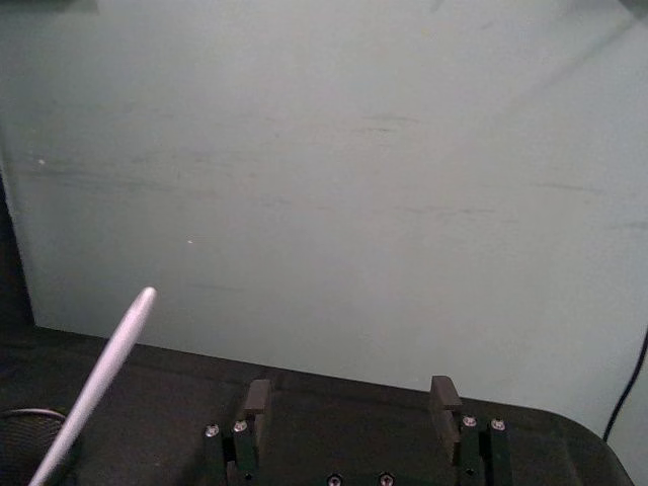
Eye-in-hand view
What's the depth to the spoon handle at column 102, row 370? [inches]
8.1
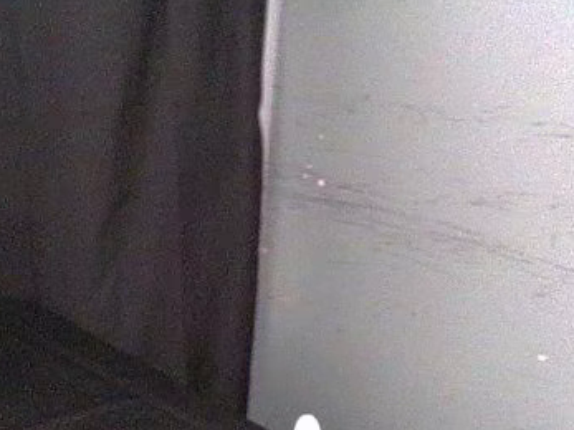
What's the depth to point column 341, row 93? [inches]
33.8
